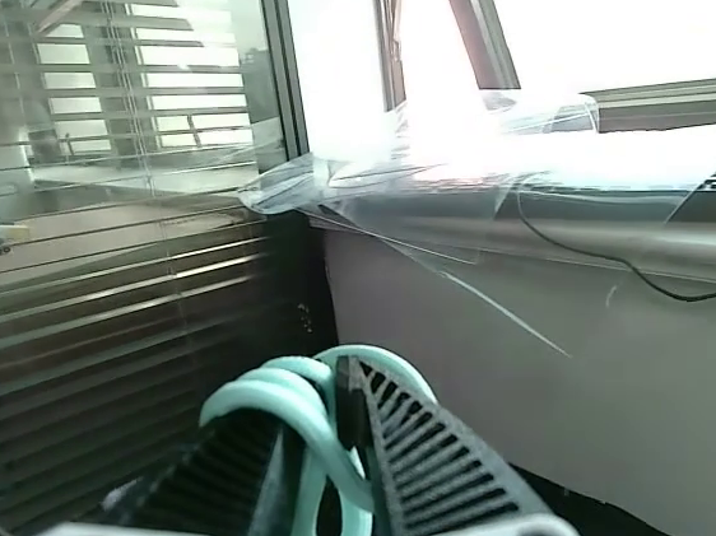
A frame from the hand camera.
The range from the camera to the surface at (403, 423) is 0.10 m.
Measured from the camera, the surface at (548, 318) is 0.53 m away.
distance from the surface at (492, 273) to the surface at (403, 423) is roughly 0.49 m
